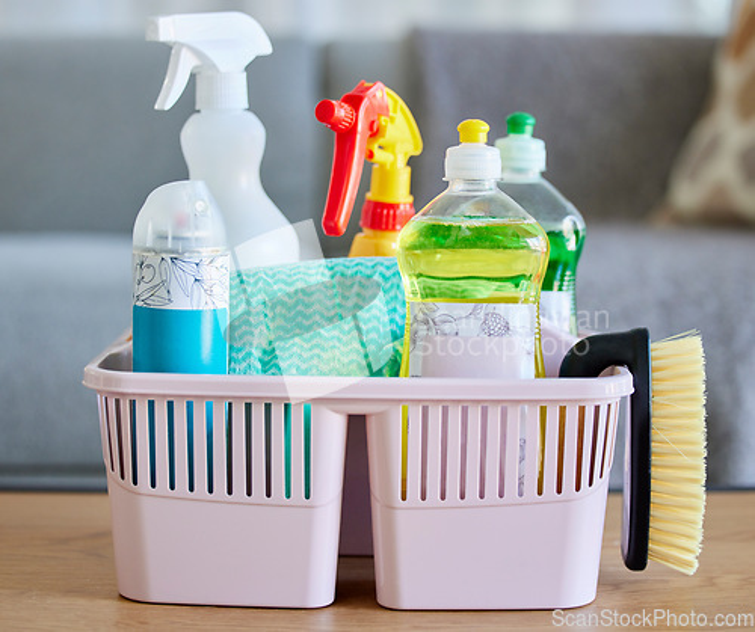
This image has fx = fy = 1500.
The scrub brush is at a depth of 0.842 m.
The distance between the lens and point (x=644, y=475) is 0.826 m.
From the viewpoint of this photo, the dish soap bottle near (x=473, y=273) is 0.852 m away.
